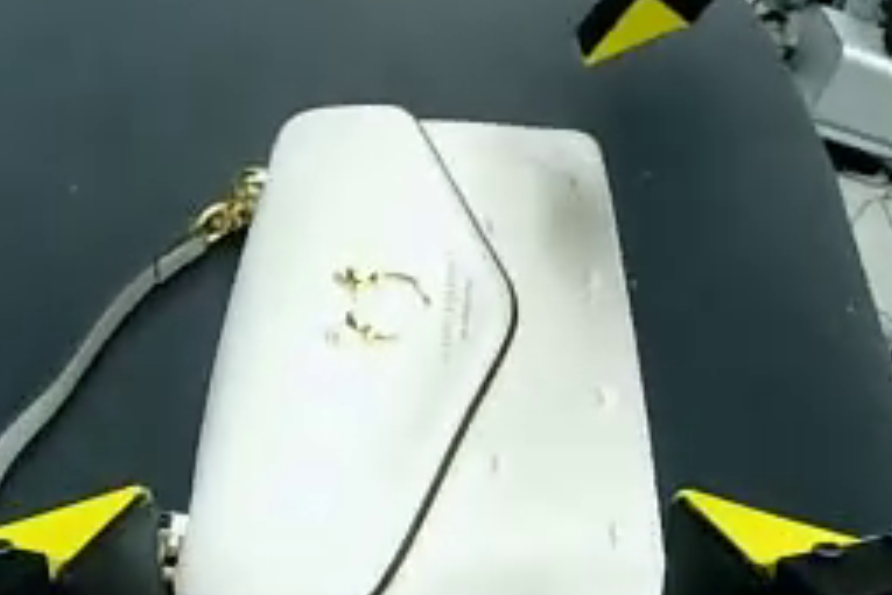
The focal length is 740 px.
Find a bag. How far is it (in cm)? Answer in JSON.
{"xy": [435, 397], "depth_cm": 21.1}
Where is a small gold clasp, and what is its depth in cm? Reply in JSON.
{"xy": [383, 299], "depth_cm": 23.1}
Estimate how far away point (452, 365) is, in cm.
21.8
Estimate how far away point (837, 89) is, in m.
1.610
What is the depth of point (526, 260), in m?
0.251
